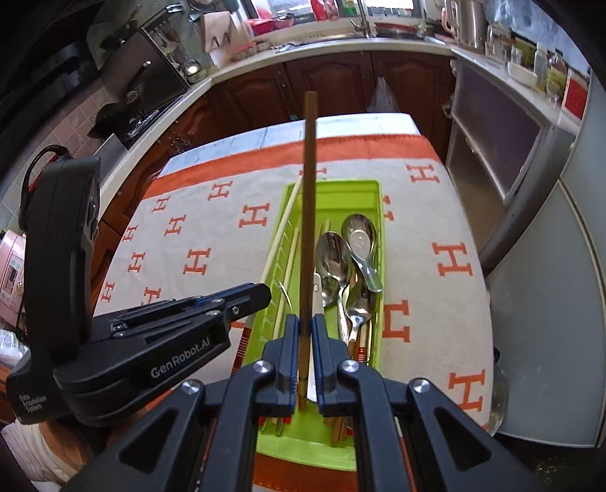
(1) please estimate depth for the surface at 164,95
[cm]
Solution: 72.6cm
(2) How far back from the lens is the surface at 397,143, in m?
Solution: 0.350m
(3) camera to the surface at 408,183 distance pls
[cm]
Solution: 30.0cm
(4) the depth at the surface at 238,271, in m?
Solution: 0.297m
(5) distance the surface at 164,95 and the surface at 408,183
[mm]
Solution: 1129mm
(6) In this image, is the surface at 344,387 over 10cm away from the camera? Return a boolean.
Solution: False
